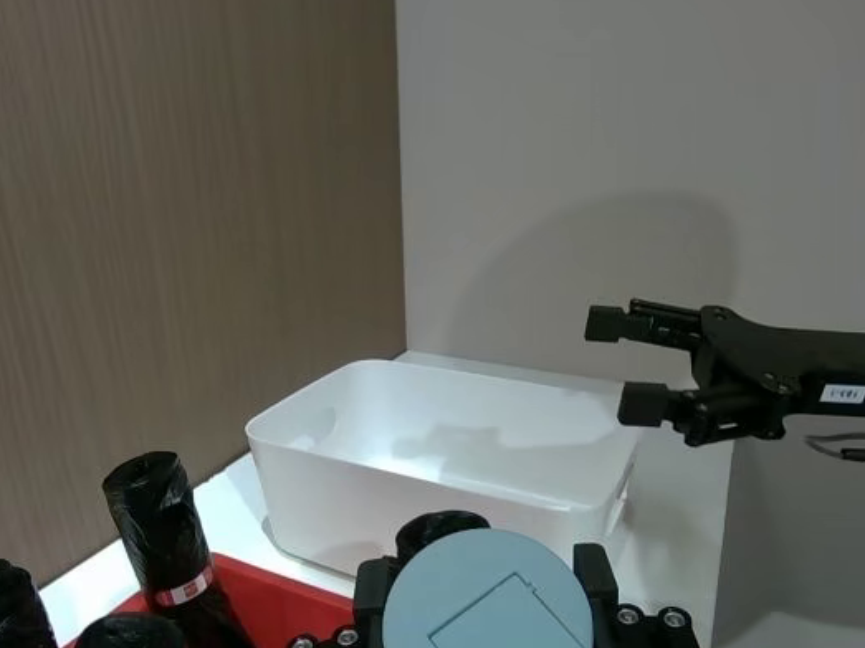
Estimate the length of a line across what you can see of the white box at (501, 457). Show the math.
True size ≈ 32.9 cm
Edge pixels: (261, 473), (634, 449)
Size in pixels = √((634 − 261)² + (473 − 449)²) = 374 px
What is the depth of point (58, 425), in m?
0.513
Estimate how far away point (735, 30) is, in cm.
71.6
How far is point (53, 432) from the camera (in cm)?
51.1
